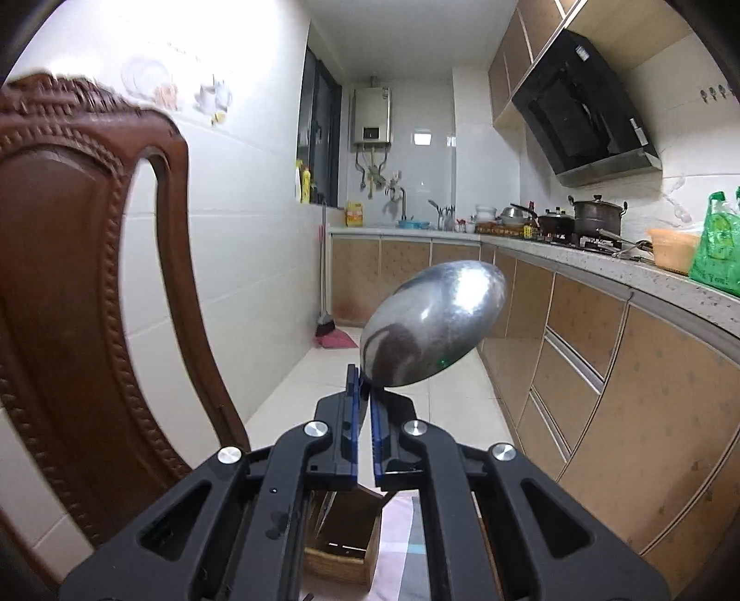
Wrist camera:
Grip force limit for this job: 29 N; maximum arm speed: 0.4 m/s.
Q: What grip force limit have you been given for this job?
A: My grip force limit is 29 N.
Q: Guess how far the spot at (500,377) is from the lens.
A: 4.3 ft.
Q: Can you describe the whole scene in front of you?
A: I'm looking down a narrow kitchen with white tiled walls, a pale tiled floor and a long counter over tan cabinets on the right. My gripper is holding a shiny metal utensil with a rounded bowl, and a carved wooden chair stands on the left. A black range hood hangs above pots on the counter, and a white water heater is mounted on the far wall.
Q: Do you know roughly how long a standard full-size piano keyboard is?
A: A standard 88-key piano keyboard is a little over 1.2 metres long.
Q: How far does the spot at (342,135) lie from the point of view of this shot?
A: 7.7 ft.
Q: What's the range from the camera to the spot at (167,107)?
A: 1.7 ft.
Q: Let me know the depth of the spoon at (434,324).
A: 0.3 ft.
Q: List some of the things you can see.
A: Wooden chair, metal utensil, cabinets, range hood, pots, water heater, broom, green bag
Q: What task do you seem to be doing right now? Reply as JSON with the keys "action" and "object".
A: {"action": "holding up", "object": "shiny metal spoon or ladle"}
